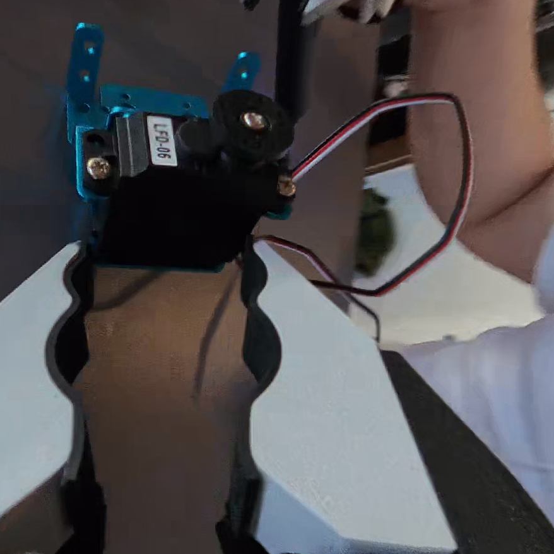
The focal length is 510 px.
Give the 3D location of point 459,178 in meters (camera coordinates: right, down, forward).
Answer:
(0.119, -0.069, 0.395)

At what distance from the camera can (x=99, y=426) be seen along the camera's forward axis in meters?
0.14

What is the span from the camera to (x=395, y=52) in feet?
7.69

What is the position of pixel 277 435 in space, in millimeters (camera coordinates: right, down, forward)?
(-1, 24, 78)

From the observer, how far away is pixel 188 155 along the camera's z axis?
117 mm

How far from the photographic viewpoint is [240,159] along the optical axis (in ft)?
0.40

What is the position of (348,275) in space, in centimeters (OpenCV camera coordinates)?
(3.9, -0.1, 33.4)

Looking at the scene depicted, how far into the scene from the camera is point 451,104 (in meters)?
0.36

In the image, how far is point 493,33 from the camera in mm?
330

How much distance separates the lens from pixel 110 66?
17.4 cm

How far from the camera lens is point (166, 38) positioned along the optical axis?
0.20 metres

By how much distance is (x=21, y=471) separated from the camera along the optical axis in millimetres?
65
